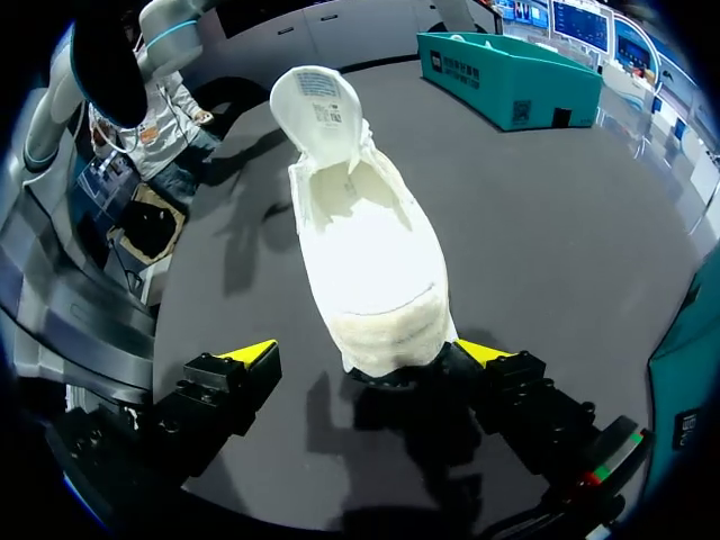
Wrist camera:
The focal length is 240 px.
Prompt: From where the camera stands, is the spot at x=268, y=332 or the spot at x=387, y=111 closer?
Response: spot at x=268, y=332

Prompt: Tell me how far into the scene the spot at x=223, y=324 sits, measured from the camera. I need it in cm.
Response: 23.2

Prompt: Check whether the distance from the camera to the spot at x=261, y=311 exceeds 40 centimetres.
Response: no

